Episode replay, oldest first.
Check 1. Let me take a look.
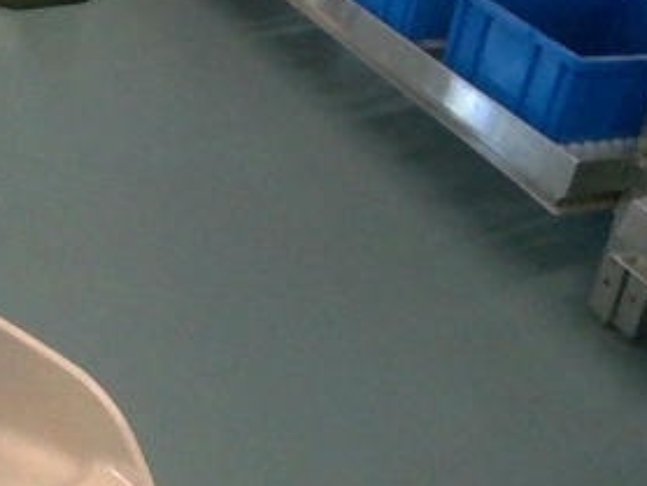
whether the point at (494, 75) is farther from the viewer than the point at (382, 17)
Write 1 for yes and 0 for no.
0
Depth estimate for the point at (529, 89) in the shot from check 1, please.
1.61 meters
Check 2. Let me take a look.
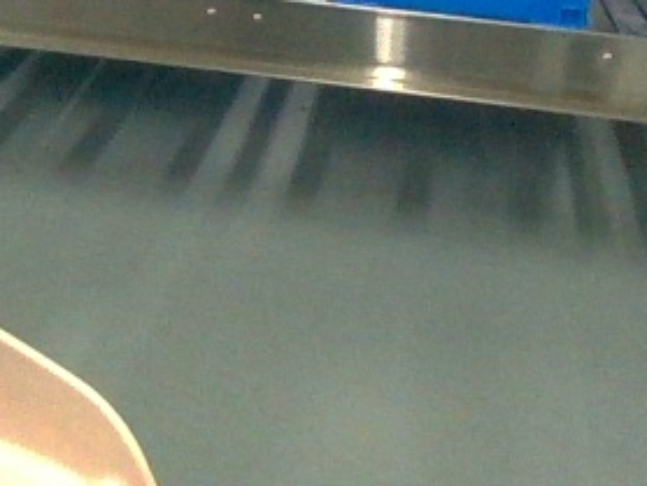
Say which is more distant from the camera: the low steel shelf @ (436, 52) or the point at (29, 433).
The low steel shelf @ (436, 52)
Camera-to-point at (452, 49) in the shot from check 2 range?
1.12 meters
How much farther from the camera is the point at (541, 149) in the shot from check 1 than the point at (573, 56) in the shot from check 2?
0.47 meters
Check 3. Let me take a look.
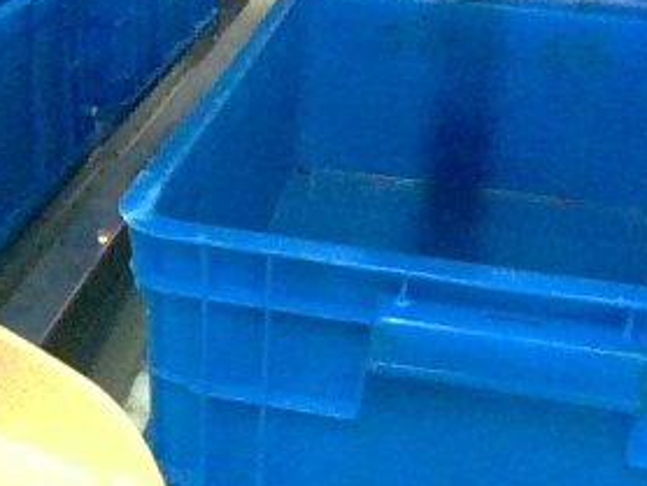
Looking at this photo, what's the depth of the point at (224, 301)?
0.38 meters
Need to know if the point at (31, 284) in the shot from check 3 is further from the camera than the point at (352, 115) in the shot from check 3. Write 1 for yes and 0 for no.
0
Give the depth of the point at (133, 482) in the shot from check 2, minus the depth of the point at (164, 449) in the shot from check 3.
-0.16 meters
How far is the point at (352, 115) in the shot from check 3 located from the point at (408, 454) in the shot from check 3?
0.42 meters
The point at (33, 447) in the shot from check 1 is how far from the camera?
0.28 meters
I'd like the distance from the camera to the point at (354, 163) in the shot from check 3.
0.80 meters
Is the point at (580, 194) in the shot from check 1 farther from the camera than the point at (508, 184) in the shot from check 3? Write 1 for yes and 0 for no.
1
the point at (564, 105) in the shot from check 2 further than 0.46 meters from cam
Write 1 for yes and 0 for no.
1
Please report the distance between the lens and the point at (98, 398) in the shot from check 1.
0.28 meters
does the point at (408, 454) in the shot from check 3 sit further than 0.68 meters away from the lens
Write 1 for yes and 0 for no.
0
